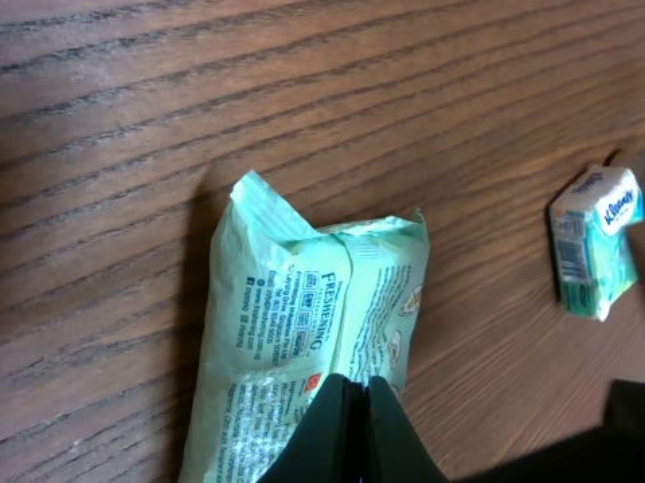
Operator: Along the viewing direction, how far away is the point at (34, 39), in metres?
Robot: The distance from the camera to the point at (34, 39) is 0.090 metres.
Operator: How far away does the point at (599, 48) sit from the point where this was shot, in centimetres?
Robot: The camera sees the point at (599, 48) at a depth of 22.8 centimetres.
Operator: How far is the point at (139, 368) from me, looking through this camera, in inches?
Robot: The distance between the lens and the point at (139, 368) is 4.5 inches.
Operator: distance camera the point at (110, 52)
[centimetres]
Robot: Along the camera's viewing axis, the point at (110, 52) is 9.8 centimetres out.
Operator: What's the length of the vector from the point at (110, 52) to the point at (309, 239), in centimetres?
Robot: Measured point to point, the point at (110, 52) and the point at (309, 239) are 5.9 centimetres apart.
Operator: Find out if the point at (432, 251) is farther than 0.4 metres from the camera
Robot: No
